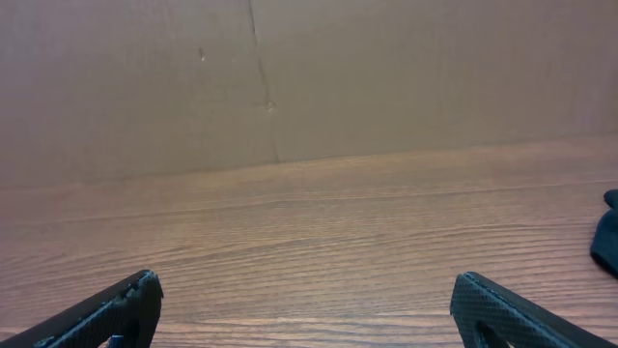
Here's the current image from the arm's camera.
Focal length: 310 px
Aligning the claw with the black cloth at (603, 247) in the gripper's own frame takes 30.7 cm right and 13.3 cm down.
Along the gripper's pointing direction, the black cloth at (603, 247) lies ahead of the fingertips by 19.1 cm.
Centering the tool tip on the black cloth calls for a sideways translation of 30.7 cm right.
